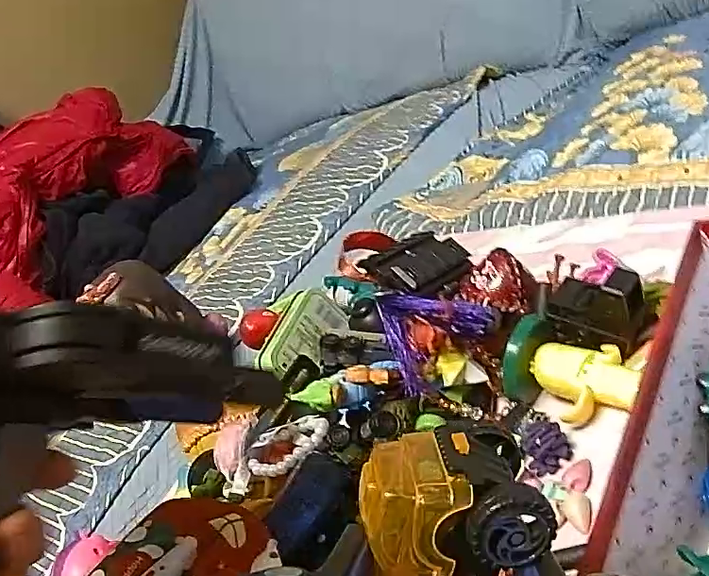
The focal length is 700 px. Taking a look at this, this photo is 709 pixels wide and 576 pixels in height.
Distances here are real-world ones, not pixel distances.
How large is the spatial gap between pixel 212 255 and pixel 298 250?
212 mm

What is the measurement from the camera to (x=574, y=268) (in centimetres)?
45.0

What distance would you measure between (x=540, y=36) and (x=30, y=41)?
1050mm

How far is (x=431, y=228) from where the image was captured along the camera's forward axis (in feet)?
2.403

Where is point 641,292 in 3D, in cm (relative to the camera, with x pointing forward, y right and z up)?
(36.9, 15.8, 0.0)

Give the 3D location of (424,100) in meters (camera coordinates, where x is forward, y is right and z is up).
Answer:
(1.061, 0.101, 0.291)

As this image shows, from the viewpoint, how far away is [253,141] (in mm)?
1560

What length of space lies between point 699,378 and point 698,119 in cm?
38.9

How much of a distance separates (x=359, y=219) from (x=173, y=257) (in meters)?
0.356

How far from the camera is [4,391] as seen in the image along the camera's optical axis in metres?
0.205

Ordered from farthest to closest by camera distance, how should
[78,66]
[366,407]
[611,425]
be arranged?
[78,66] → [366,407] → [611,425]

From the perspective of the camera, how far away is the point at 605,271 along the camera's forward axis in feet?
1.446

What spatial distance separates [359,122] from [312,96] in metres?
0.279

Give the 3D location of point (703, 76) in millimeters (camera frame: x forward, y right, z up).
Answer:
(606, 330, 216)

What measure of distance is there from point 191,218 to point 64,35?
69.3 centimetres

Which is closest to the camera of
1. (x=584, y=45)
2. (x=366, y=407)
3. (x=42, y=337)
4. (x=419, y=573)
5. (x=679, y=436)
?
(x=419, y=573)

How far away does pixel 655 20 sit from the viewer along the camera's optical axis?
2.943 feet

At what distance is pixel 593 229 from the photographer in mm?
513

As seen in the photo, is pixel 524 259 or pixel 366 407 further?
pixel 524 259

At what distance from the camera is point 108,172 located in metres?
1.144

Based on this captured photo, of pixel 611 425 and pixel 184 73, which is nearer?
pixel 611 425

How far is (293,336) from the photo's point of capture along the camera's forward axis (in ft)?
1.736

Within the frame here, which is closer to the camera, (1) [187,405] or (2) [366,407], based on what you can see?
(1) [187,405]
